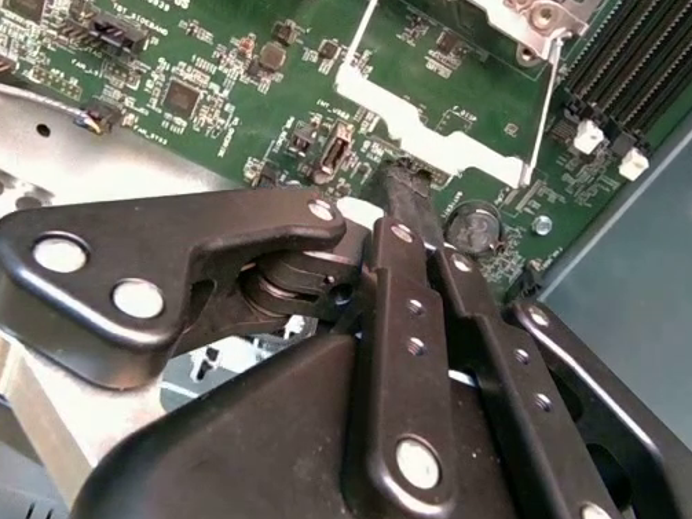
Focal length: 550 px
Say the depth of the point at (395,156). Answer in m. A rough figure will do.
About 0.21 m.
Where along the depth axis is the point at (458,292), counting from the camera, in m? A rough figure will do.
About 0.11 m.
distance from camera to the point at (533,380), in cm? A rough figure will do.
About 9 cm.
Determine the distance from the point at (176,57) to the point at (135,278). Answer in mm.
About 140 mm.
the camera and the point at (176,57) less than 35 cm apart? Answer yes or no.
Yes.
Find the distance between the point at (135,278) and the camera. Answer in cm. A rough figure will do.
About 7 cm.
